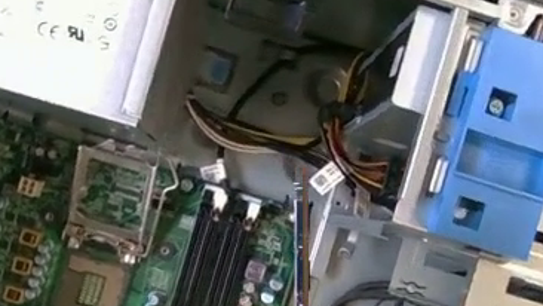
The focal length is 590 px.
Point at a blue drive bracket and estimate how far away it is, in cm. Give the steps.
Position in the image: (509, 107)
Edges: (470, 243), (529, 39)
Apparent size = √((529 − 470)² + (243 − 39)²) = 212 px
True size ≈ 8.1 cm
Depth = focal length × true size ÷ apparent size = 590 × 8.1 ÷ 212 = 22.5 cm
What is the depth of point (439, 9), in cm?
22.9
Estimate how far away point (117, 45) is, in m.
0.225
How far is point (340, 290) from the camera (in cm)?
39.1
